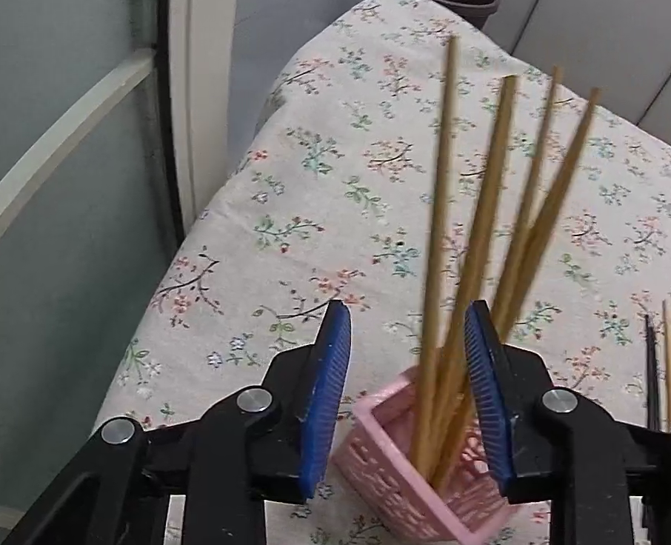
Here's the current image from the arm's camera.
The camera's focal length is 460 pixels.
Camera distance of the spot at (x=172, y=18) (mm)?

210 mm.

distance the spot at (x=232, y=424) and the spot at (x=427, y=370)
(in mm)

111 mm.

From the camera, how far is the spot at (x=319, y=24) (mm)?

797 mm.

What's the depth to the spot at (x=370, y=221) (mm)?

356 mm.

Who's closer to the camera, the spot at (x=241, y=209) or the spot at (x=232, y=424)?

The spot at (x=232, y=424).

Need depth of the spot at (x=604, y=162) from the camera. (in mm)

459 mm.

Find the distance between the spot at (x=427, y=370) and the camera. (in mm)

175 mm.

